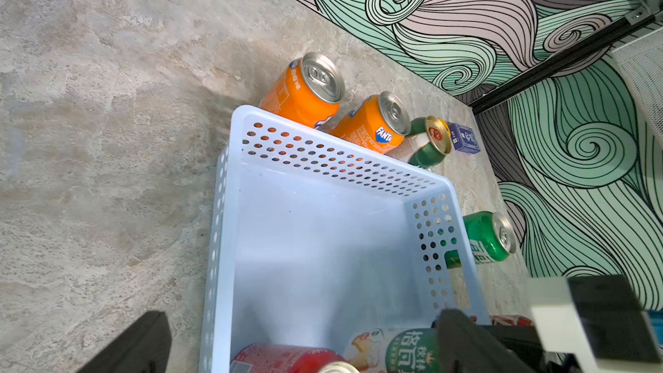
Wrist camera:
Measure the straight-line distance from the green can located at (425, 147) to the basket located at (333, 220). Roughly 147 mm.
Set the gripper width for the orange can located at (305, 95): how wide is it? Just about 63 mm.
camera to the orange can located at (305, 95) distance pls I'd say 261 mm.
